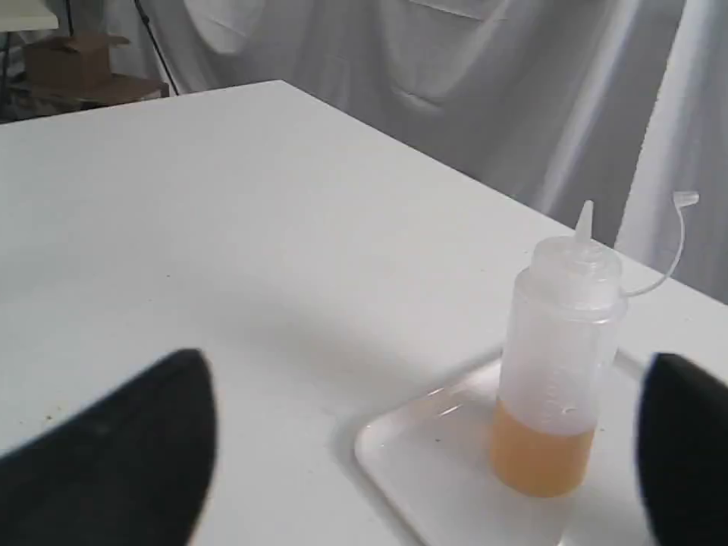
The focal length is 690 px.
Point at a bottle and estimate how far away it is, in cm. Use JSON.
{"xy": [569, 298], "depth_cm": 40.4}
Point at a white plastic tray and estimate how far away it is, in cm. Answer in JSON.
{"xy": [422, 444], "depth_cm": 50.7}
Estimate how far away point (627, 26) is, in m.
1.426
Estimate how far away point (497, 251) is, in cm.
76.2
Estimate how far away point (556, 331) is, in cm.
41.0
